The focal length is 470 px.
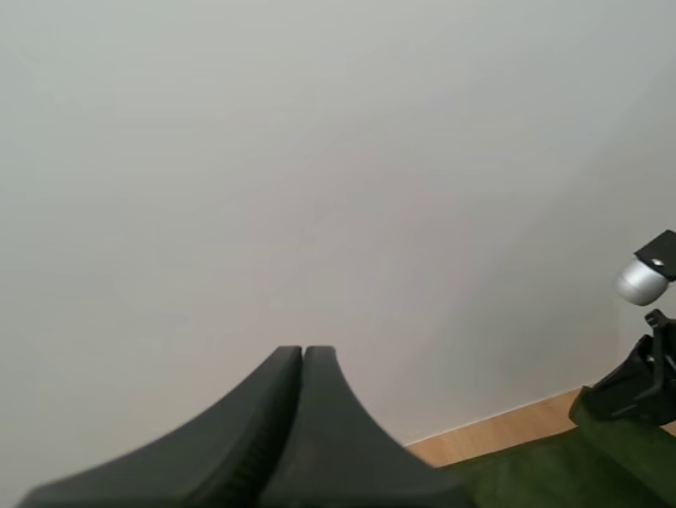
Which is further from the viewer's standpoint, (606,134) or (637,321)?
(637,321)

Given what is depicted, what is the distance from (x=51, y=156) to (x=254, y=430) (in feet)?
1.151

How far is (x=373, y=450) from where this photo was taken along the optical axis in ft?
0.225

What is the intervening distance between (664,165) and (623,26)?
144 mm

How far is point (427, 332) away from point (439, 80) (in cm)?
24.9

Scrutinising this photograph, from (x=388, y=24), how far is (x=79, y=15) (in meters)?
0.207

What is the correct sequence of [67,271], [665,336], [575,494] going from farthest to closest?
[575,494] > [67,271] > [665,336]

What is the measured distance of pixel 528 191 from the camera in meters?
0.421

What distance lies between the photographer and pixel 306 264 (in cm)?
42.5

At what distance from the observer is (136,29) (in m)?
0.316

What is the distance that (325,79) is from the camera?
34.9 centimetres

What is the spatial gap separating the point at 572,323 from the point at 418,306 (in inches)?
7.15

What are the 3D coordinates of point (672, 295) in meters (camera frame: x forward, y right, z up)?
(0.505, 0.371, -0.047)

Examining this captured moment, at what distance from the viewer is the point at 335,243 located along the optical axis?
1.376ft

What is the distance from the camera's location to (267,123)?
35.9 centimetres

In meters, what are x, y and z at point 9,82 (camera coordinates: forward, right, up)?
(0.322, -0.222, 0.116)

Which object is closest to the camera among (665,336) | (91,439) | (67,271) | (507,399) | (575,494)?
(665,336)

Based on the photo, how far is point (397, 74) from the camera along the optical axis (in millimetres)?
355

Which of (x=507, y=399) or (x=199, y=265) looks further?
(x=507, y=399)

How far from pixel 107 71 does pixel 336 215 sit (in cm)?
20.0

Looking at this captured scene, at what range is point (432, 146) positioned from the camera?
1.270ft

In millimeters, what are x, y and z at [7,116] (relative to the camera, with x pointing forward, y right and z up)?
(332, -229, 96)

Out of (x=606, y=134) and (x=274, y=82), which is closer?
(x=274, y=82)
